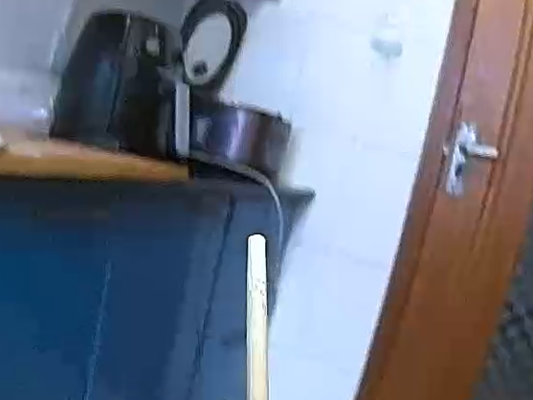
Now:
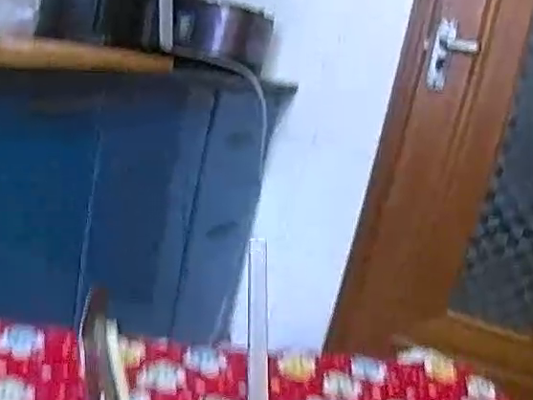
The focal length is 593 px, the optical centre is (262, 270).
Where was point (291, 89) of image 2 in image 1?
[308, 196]
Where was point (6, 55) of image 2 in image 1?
[14, 162]
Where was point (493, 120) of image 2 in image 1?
[512, 226]
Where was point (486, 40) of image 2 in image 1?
[506, 144]
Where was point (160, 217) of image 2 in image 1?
[171, 328]
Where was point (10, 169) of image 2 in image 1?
[16, 280]
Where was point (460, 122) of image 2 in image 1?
[480, 229]
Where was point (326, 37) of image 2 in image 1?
[344, 142]
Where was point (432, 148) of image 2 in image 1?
[450, 257]
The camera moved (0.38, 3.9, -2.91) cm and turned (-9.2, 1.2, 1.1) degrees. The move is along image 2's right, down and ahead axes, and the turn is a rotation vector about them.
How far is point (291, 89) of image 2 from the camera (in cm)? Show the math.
Same point in image 1: (308, 196)
Lens distortion: too large to triangulate
Depth by eye: about 152.4 cm
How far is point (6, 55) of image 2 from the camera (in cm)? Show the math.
Same point in image 1: (14, 162)
Lens distortion: too large to triangulate
Depth by eye: about 60.4 cm
